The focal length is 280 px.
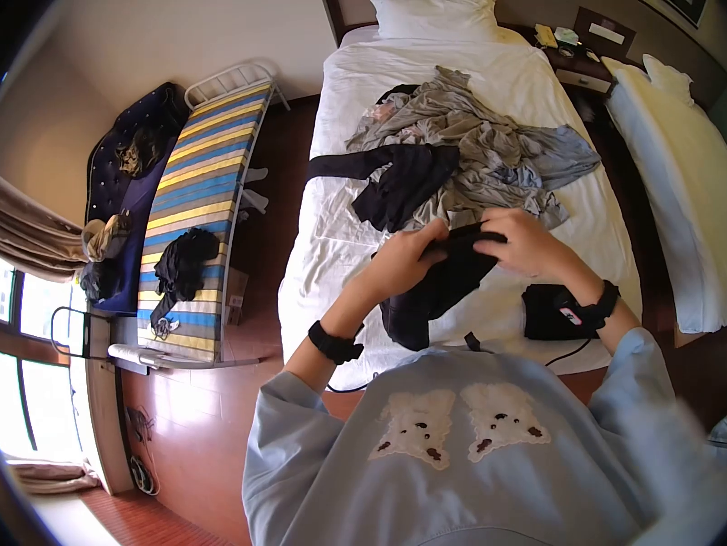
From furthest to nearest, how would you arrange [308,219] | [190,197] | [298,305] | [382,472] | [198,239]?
[190,197] → [198,239] → [308,219] → [298,305] → [382,472]

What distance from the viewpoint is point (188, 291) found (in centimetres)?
114.3

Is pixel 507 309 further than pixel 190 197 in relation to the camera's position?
No

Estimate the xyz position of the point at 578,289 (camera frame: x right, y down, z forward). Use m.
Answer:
(0.251, 0.021, 0.256)

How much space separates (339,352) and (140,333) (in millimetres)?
1662

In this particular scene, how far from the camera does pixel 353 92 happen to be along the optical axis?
1.050 metres

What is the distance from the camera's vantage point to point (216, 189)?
1.300 meters

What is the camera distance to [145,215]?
1418 millimetres

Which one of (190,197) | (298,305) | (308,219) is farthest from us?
(190,197)

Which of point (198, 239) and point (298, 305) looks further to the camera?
point (198, 239)

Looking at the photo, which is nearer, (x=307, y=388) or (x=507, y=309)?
(x=307, y=388)

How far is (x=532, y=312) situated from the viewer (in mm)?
687

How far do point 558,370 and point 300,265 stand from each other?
2.778 ft

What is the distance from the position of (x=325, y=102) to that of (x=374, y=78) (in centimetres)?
25.2

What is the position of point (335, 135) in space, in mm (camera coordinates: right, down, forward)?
(-117, -535, 997)

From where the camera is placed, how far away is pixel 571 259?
0.846 feet

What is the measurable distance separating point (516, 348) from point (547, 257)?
49.9 centimetres

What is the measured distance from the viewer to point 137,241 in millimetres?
1322

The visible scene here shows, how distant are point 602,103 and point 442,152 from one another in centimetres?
171.5

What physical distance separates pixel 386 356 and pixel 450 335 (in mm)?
183

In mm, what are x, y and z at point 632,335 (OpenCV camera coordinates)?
(307, 75, 202)

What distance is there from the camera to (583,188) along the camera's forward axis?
2.449ft

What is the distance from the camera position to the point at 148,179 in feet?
4.746
